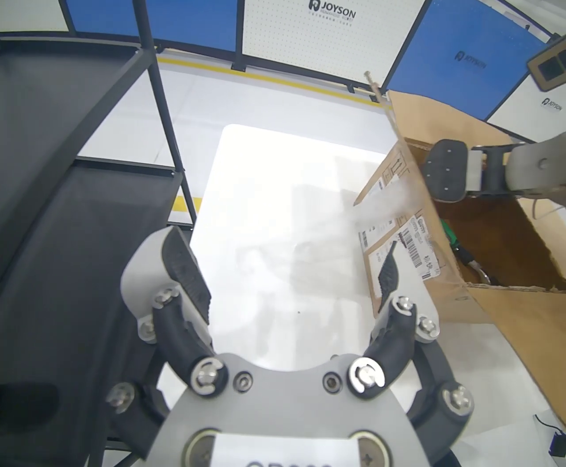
what depth is the white pegboard panel at column 284, row 32 at
Reply in plain English. It's about 70.0 inches away.
What is the distance between the camera and the cardboard box at column 509, row 319? Reply in plain English. 6.7 inches from the camera.
Tell me the distance between the spot at pixel column 124, row 196 and the cardboard box at column 509, row 319. Reply in plain English. They're about 32.8 inches apart.
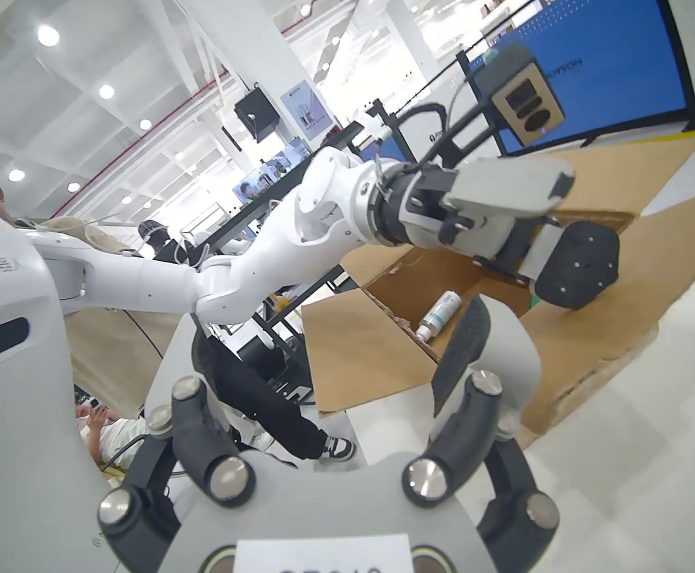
what depth is the white bottle at column 440, row 312 at
Reply in plain English. It's about 20.1 inches away.
What is the distance between the camera and the spot at pixel column 351, row 383? Reply in plain English. 10.2 inches from the camera.
Tell me the distance between the white bottle at column 440, row 312 and the spot at pixel column 196, row 197. Reply in plain English. They're about 219.3 inches apart.
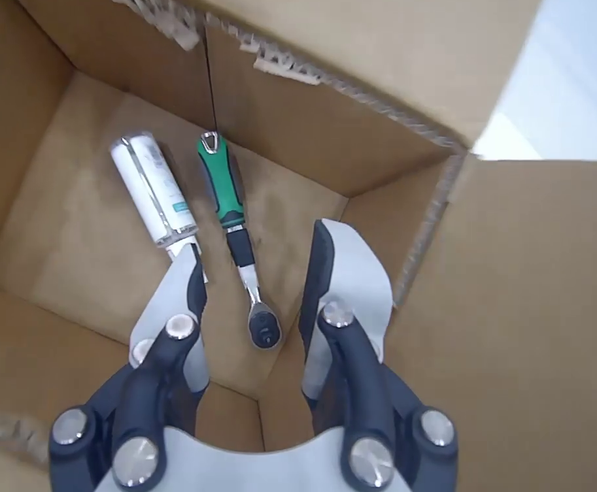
what depth is the ratchet wrench at column 227, row 195 at
Reply in plain English. It's about 10.6 inches away.
What is the distance between the camera and the white tube at column 158, row 195? Reply in plain English. 9.9 inches from the camera.
Tell me the distance between the white tube at column 158, row 195 and the spot at pixel column 186, row 104. Reply in plain English. They're about 3.2 inches apart.
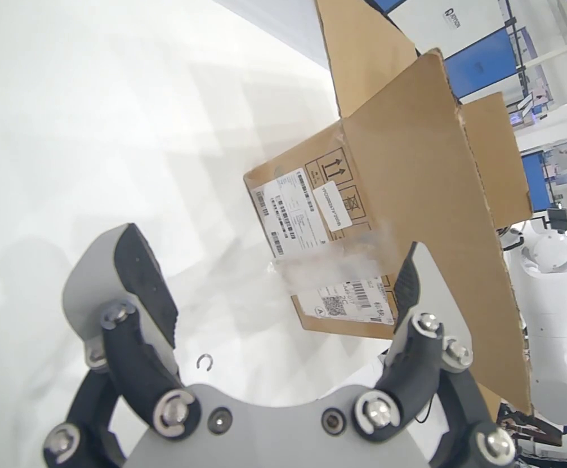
what depth is the box at column 418, row 170 at
Reply in plain English. It's about 7.4 inches away.
What is the distance between the camera and the desk at column 52, row 132? Reply in plain English. 8.8 inches from the camera.
Tell me the distance between the spot at pixel column 43, row 438 and the desk at column 52, row 132. Reply in plain English. They're about 9.8 inches apart.
